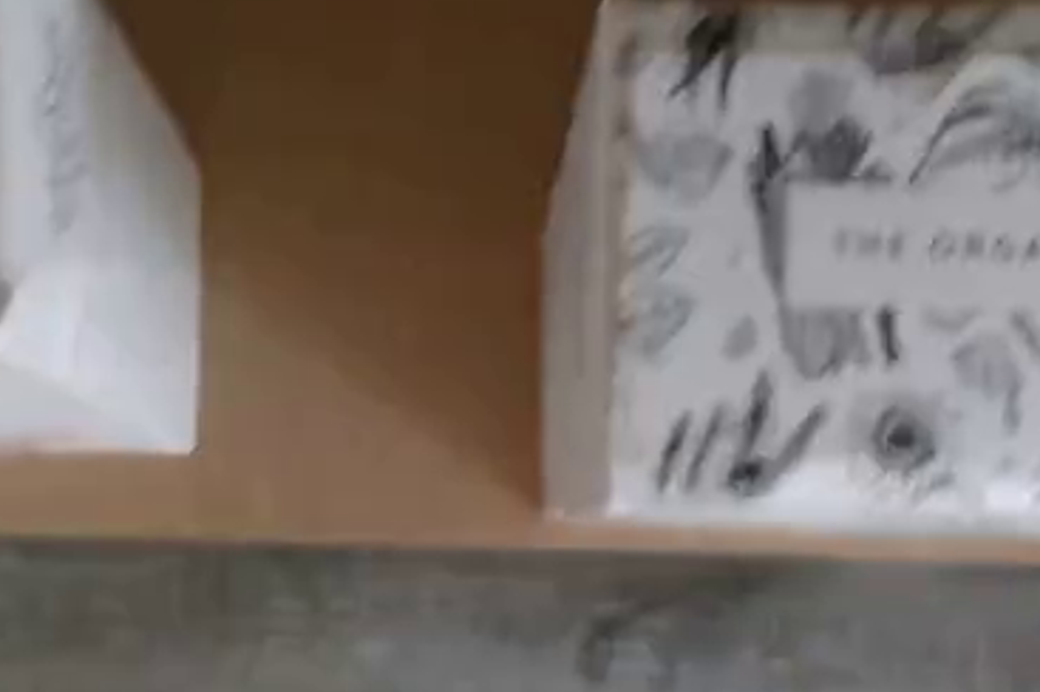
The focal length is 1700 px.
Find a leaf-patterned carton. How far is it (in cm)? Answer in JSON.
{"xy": [1007, 270], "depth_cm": 20.7}
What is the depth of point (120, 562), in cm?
45.1
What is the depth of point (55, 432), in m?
0.32
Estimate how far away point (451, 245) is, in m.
0.39
